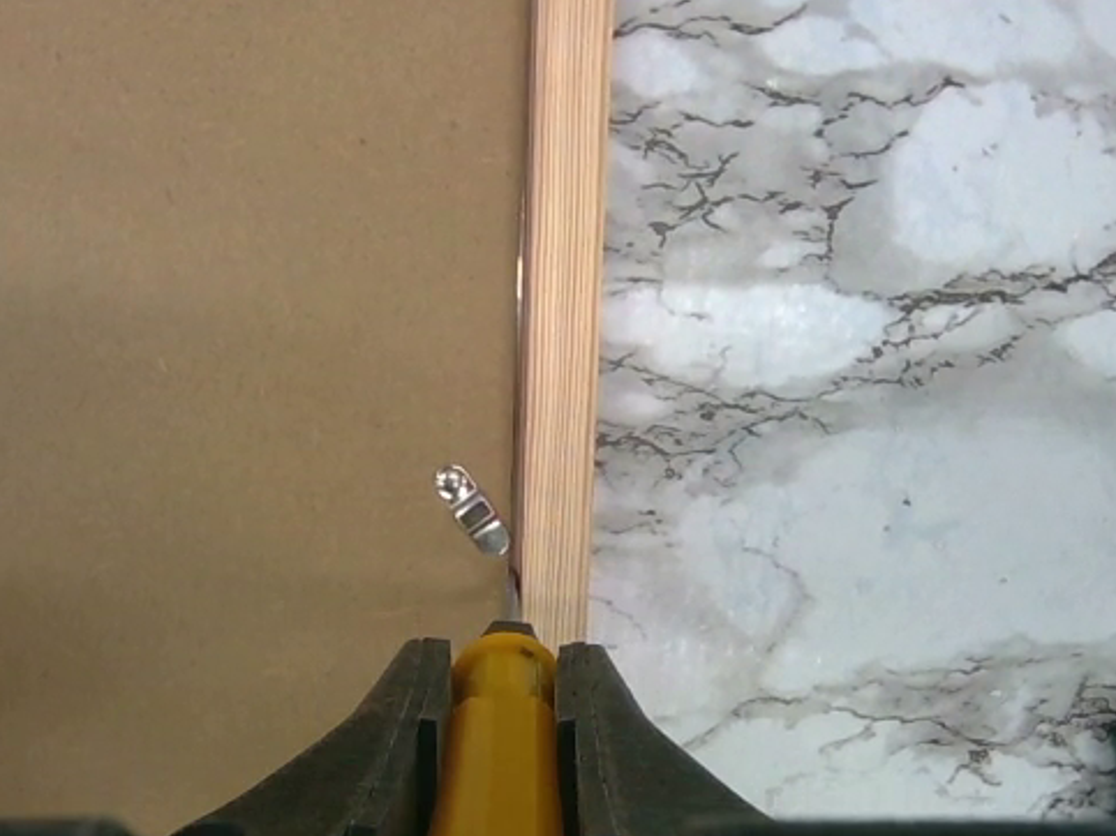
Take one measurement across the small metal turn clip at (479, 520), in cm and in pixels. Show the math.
True size ≈ 2.5 cm
Endpoints: (441, 468), (505, 556)
Apparent size = √((505 − 441)² + (556 − 468)²) = 109 px
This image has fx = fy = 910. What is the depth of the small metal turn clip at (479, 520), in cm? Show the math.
Depth = focal length × true size ÷ apparent size = 910 × 2.5 ÷ 109 = 20.9 cm
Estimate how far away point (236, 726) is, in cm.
20.9
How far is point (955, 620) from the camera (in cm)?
23.9
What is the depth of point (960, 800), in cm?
25.0
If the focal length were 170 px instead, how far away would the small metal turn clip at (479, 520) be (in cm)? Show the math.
Depth = focal length × true size ÷ apparent size = 170 × 2.5 ÷ 109 = 3.9 cm
